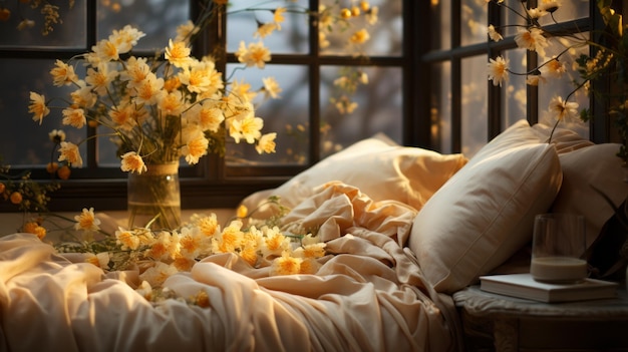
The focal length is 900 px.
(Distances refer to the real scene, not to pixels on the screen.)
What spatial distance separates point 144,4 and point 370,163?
129cm

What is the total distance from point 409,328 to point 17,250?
115cm

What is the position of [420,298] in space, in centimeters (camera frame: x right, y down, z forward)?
(30, 34, 249)

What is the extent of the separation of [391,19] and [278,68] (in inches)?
23.5

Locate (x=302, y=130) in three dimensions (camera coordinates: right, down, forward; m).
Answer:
(-0.05, -0.21, 4.22)

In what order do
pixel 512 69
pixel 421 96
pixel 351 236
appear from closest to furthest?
pixel 351 236 → pixel 512 69 → pixel 421 96

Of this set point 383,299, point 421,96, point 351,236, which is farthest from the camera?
point 421,96

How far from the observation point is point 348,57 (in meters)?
4.22

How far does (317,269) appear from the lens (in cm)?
271

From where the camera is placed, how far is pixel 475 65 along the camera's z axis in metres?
3.72

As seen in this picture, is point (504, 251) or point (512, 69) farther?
point (512, 69)

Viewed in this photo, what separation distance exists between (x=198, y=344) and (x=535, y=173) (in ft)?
3.40

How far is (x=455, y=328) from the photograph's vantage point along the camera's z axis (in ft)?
7.96

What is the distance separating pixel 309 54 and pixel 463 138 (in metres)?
0.85

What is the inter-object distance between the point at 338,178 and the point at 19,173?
139 centimetres

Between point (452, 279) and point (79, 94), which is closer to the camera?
point (452, 279)

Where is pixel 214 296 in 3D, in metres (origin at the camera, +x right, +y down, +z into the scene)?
(-0.26, 0.31, 2.31)

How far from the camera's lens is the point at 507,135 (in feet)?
9.76

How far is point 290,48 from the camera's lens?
4.20 metres

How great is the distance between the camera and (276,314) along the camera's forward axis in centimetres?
229

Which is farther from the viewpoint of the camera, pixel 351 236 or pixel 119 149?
pixel 119 149

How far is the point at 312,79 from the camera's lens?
13.7ft

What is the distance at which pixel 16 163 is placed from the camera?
3889 millimetres
